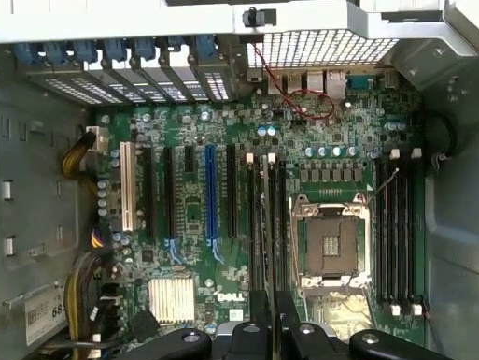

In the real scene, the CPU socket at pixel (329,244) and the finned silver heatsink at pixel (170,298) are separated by 17 centimeters, point to point.
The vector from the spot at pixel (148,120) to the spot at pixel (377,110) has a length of 23 centimeters.
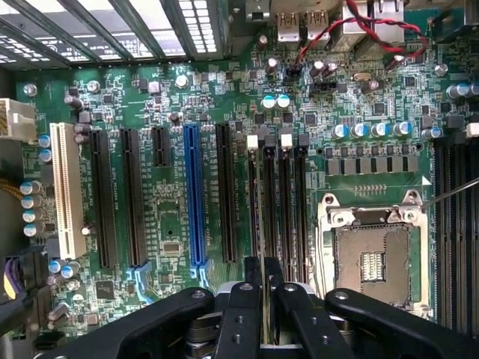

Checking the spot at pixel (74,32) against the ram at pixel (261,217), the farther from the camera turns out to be the ram at pixel (261,217).
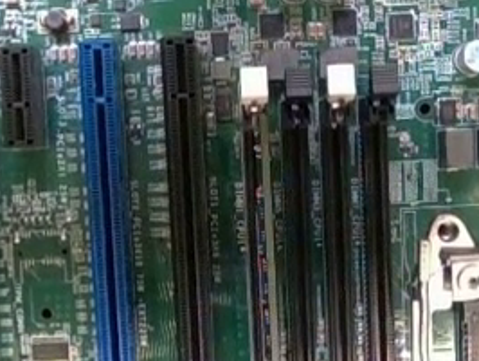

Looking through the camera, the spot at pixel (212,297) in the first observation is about 36 centimeters away.
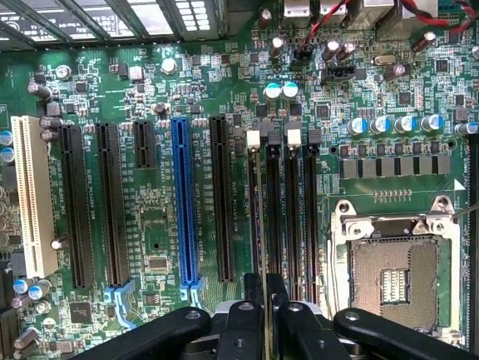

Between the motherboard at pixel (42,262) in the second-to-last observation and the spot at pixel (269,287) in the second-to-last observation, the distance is 6 centimeters.
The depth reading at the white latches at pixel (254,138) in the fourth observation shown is 17 centimeters.
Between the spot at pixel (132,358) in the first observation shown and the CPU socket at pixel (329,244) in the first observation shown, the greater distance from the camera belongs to the CPU socket at pixel (329,244) in the first observation shown.
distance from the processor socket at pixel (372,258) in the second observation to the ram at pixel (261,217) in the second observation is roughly 8 centimeters
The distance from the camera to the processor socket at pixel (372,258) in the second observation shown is 20 centimeters.
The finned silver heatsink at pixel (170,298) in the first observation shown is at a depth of 36 centimeters.
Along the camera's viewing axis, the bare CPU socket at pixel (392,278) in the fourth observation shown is 19 centimeters out.
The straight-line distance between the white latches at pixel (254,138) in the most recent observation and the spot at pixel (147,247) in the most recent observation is 9 centimeters.
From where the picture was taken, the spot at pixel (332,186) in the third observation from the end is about 20 centimeters away.
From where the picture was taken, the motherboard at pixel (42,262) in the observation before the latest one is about 19 centimeters away.
